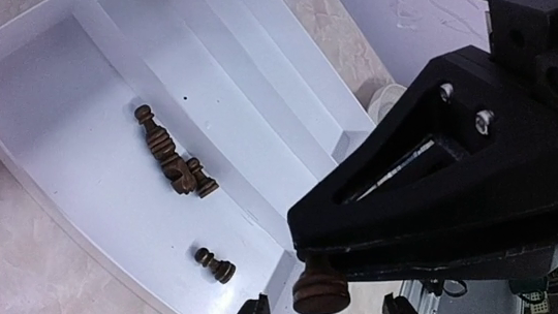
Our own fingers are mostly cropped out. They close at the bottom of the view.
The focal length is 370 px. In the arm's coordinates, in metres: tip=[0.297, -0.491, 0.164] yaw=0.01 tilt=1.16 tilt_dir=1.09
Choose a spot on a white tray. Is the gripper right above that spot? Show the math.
White tray: at (181, 29)
Spot straight below the gripper: (326, 313)
Offset right in the picture ≈ -0.008 m
Offset up in the picture ≈ 0.204 m
Picture right, in the arm's axes = (cos(yaw), sin(yaw)) = (cos(0.01), sin(0.01)) = (1.000, 0.010)
Picture up, in the arm's axes = (-sin(yaw), cos(yaw)) = (-0.010, 1.000)
Move = offset right × picture right + offset up × picture up = -0.008 × (1.000, 0.010) + 0.204 × (-0.010, 1.000) = (-0.010, 0.204) m
New position = tip + move = (0.297, -0.491) + (-0.010, 0.204) = (0.287, -0.287) m
Distance to move = √((-0.010)² + 0.204²) = 0.204 m
Lined up (within 0.02 m)? 0.204 ≥ 0.02, so no
